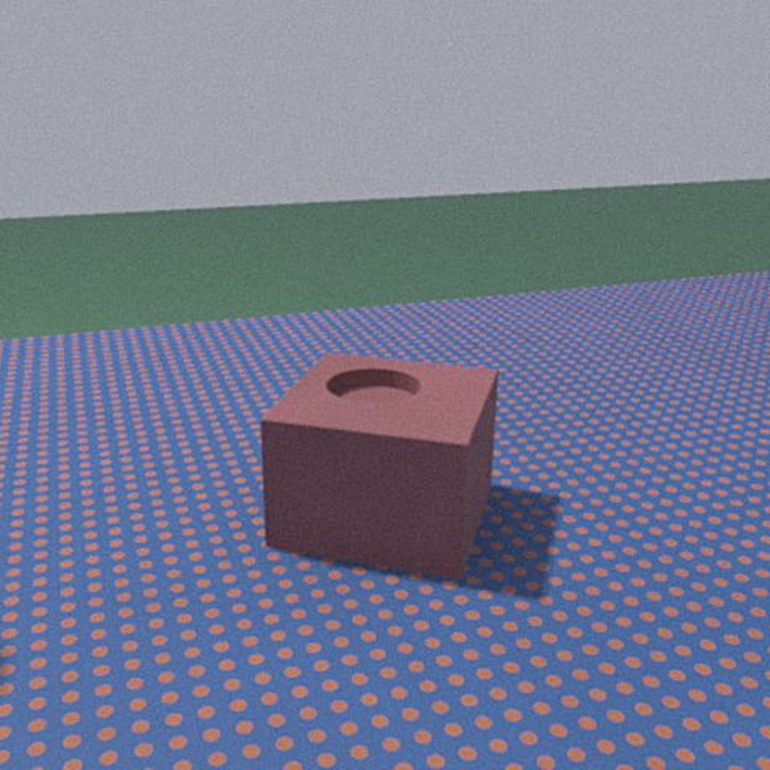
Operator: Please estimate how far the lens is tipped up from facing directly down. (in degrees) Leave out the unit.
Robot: 69
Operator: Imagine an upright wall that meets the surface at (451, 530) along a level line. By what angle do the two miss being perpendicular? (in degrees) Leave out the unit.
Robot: 90
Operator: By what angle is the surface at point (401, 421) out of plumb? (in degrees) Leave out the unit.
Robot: 90
